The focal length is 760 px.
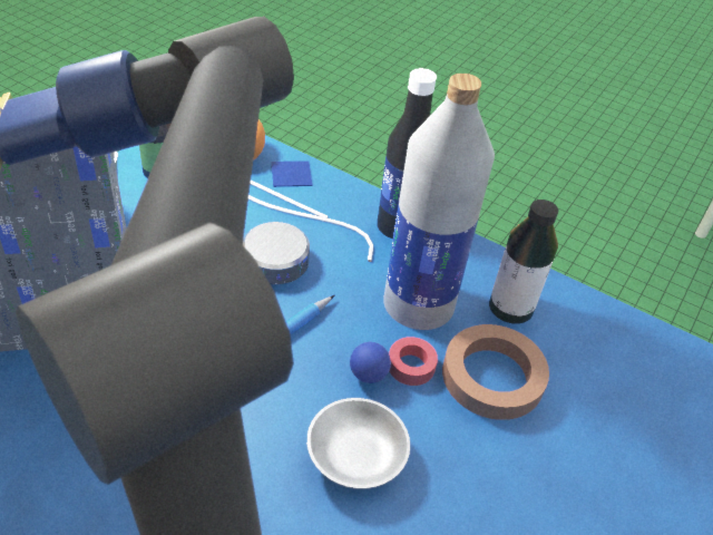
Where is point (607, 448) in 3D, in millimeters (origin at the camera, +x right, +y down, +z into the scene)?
(266, 192, 820)

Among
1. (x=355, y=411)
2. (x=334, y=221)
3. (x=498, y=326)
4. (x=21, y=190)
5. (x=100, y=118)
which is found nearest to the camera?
(x=100, y=118)

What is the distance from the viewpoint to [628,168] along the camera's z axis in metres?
2.197

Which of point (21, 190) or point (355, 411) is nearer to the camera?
point (21, 190)

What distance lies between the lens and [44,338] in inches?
8.88

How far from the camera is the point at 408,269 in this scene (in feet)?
2.806

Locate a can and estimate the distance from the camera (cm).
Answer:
[279, 251], 93.9 cm

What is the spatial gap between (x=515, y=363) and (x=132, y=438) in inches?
27.80

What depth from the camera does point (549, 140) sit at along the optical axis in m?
2.264

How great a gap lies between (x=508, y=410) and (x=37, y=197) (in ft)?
1.714

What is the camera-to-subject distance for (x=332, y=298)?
3.043 ft

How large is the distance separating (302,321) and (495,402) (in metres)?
0.237

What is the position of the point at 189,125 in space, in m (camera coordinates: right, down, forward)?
(-0.087, -0.074, 0.398)

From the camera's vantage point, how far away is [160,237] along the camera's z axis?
0.286 meters

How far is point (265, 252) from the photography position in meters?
0.936

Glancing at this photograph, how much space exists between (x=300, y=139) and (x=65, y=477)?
1543 mm

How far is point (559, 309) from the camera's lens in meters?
0.958

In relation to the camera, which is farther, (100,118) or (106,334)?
(100,118)
